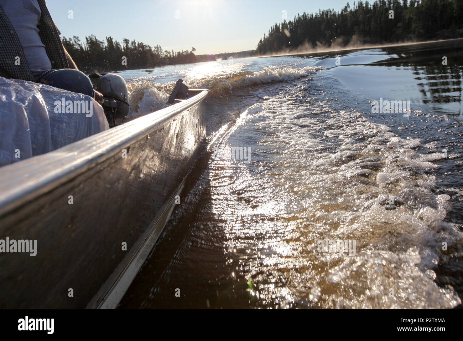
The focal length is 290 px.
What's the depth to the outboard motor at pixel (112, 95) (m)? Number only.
2.45
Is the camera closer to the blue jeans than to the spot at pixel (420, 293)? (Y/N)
N
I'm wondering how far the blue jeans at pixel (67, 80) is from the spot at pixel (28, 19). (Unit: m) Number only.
0.43
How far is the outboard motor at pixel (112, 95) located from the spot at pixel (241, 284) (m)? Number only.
1.88
